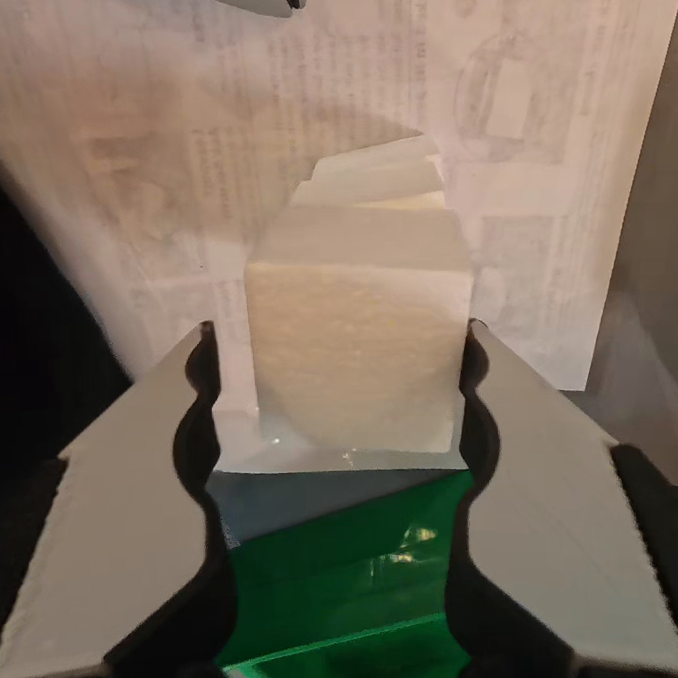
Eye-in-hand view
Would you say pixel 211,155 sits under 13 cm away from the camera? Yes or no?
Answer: No.
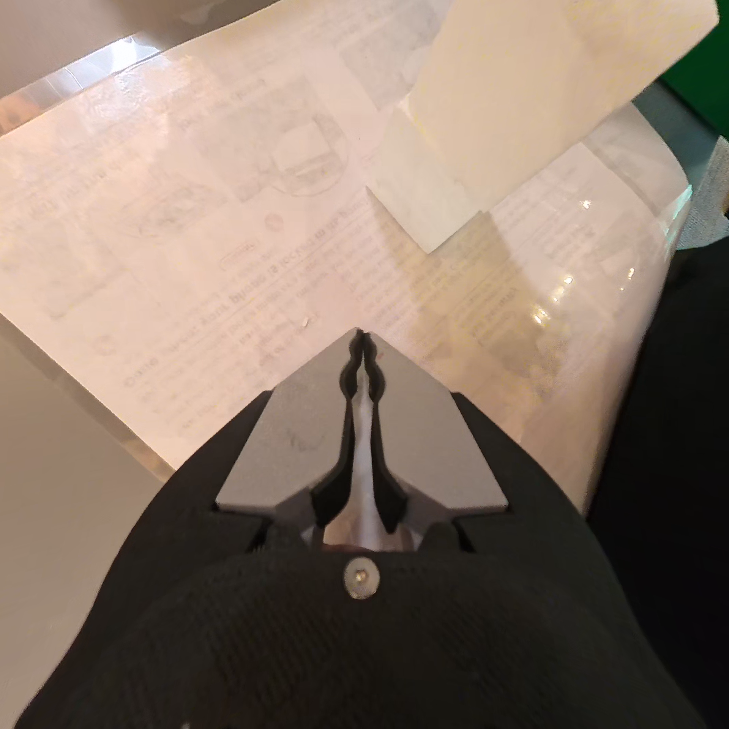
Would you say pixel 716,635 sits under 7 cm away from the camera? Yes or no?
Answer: No.
